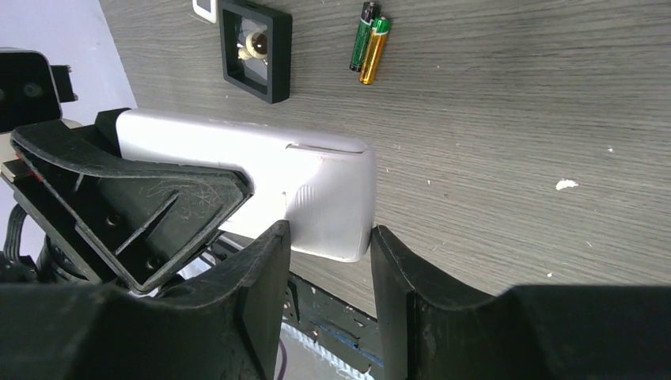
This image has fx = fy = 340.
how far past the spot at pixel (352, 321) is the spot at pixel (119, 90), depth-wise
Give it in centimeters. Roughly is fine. 18 cm
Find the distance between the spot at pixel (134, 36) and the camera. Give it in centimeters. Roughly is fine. 45 cm
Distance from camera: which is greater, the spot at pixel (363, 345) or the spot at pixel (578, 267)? the spot at pixel (363, 345)
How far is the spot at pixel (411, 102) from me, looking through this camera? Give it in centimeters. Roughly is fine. 23 cm
